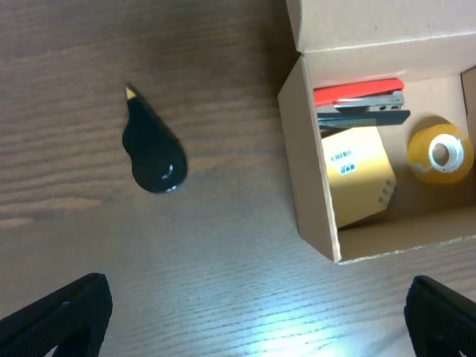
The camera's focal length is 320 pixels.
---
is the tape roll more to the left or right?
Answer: right
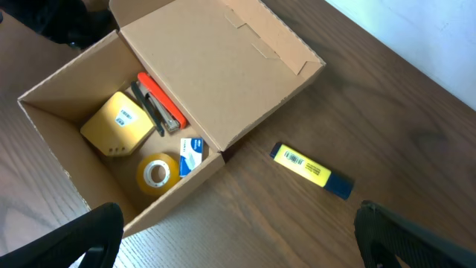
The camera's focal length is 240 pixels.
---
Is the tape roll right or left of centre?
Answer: left
